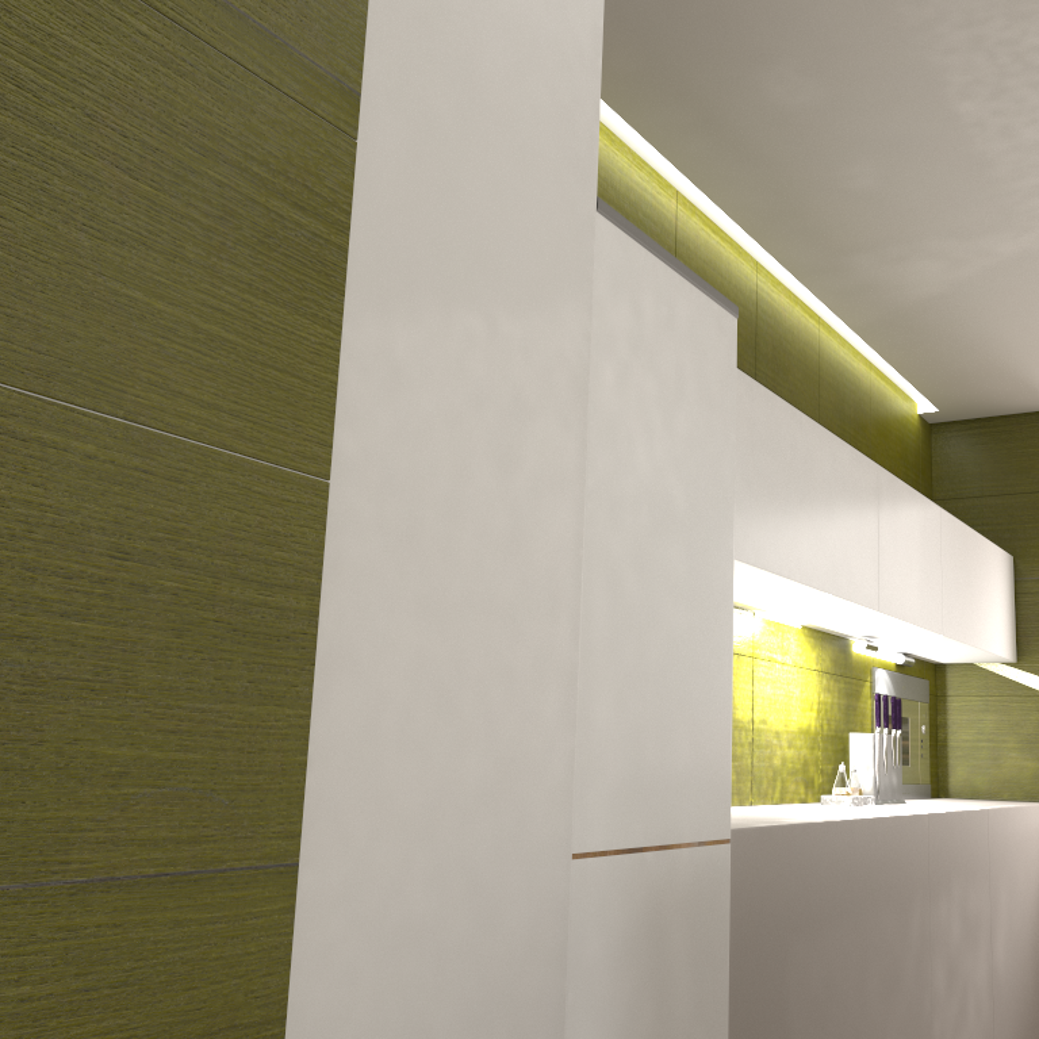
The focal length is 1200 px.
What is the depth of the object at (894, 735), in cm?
399.3
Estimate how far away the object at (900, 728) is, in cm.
403.6
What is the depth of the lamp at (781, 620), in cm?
359.9
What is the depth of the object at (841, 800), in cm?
362.4
